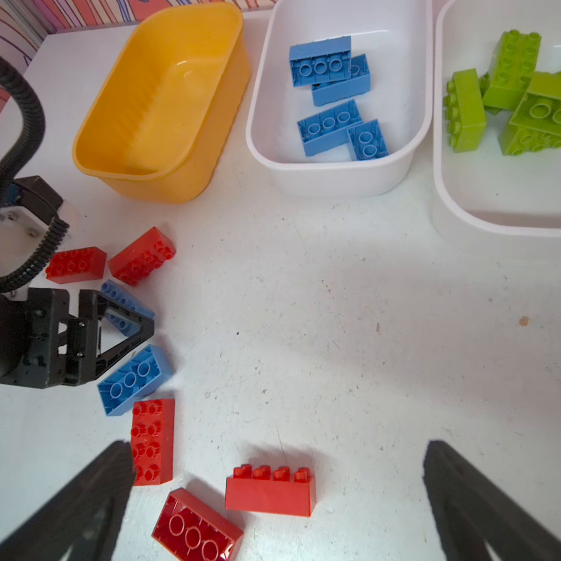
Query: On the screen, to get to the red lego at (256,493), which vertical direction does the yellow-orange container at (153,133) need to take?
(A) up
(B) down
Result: (B)
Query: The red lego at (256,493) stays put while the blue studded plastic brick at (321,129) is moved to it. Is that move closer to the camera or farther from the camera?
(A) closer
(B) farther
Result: (A)
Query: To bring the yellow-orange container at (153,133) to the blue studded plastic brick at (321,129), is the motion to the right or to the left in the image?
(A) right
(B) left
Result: (A)
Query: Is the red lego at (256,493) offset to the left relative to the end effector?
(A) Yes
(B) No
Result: (A)
